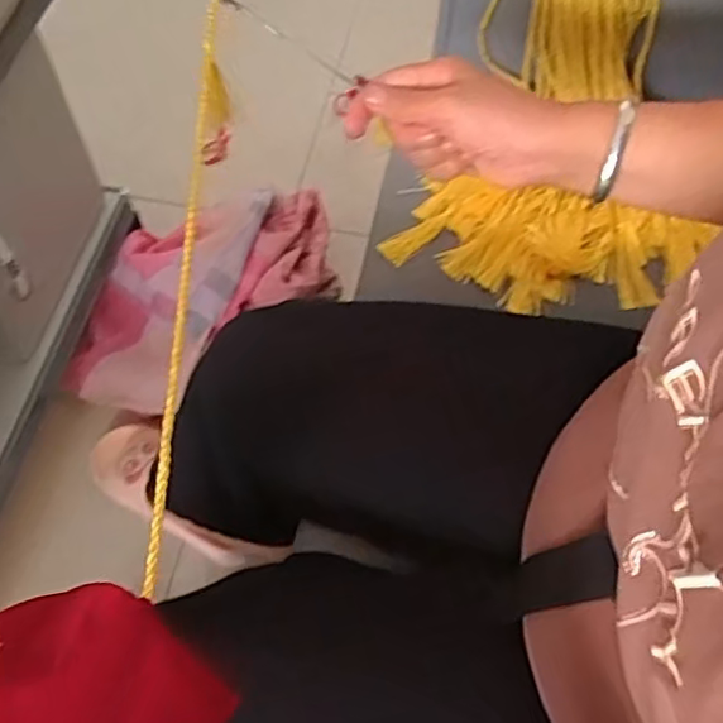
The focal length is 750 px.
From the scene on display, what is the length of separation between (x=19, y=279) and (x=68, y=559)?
1.182 feet

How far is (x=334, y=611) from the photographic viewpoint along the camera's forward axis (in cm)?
47.7

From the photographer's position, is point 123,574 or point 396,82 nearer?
point 396,82

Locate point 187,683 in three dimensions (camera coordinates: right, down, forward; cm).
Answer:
(-7.2, 13.2, 30.0)

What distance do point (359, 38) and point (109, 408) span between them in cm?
126.2

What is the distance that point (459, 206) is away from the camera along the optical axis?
673 mm

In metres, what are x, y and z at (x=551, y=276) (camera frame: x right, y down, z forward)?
(0.158, -0.071, 0.651)

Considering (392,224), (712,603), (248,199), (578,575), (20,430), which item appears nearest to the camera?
(712,603)

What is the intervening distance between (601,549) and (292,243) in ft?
2.382

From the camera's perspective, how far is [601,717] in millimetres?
374

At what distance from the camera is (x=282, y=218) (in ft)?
3.448

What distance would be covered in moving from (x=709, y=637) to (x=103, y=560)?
841mm

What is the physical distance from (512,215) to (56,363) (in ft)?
1.988

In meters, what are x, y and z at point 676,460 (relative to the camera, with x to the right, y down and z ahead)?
(0.123, 0.039, 0.305)

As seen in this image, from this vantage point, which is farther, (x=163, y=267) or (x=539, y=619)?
(x=163, y=267)

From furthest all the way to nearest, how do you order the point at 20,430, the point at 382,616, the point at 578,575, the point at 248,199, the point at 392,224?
the point at 248,199 > the point at 20,430 > the point at 392,224 > the point at 382,616 > the point at 578,575

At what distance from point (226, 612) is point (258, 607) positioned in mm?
21

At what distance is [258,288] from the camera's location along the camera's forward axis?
0.960 metres

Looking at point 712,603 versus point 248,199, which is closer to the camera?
point 712,603

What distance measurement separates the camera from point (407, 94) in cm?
48.9

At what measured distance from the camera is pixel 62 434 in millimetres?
952

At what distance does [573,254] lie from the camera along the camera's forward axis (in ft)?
2.151

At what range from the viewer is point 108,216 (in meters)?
0.983
